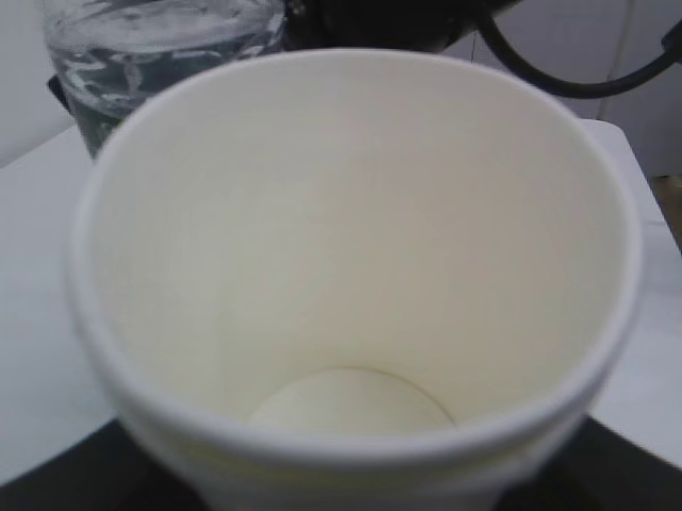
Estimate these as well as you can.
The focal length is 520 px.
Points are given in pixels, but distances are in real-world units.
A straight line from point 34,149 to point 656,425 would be 56 centimeters long.
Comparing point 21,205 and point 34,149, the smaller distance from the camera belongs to point 21,205.
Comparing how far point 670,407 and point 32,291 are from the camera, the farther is point 32,291.
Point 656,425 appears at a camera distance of 25 centimeters.
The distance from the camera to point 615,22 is 114 centimeters.
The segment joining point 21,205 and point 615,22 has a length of 119 centimeters.
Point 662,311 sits 31 centimeters from the camera.
